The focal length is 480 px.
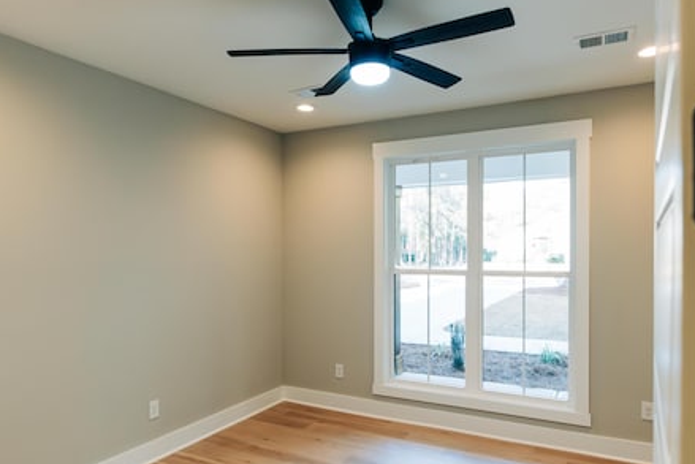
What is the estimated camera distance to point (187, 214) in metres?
3.59

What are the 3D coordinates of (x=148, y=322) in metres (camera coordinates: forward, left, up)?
(3.24, 1.37, -0.62)

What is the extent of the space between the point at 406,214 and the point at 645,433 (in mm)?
2407

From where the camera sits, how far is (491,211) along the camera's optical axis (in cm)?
383

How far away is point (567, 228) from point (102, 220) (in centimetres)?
322

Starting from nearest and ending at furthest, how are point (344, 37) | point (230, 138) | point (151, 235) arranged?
point (344, 37)
point (151, 235)
point (230, 138)

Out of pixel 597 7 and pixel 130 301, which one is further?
pixel 130 301

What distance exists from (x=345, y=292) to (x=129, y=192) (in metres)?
1.98

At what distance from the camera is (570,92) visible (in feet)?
11.4

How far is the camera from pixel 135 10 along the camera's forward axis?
92.9 inches

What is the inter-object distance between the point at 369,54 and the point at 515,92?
68.0 inches

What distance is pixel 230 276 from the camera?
13.1 ft

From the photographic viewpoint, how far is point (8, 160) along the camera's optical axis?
8.35ft

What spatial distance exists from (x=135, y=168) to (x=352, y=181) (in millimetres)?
1810

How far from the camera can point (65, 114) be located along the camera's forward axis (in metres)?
2.83

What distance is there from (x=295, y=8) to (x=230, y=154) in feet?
6.12

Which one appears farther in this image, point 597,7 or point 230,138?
point 230,138

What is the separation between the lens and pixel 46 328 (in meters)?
2.65

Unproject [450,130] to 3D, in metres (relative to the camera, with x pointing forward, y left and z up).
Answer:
(3.92, -0.83, 0.81)

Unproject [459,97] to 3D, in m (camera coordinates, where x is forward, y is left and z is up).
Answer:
(3.60, -0.83, 0.98)

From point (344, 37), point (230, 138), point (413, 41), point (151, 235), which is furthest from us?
point (230, 138)

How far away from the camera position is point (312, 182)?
14.7 ft

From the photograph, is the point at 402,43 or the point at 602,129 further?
the point at 602,129
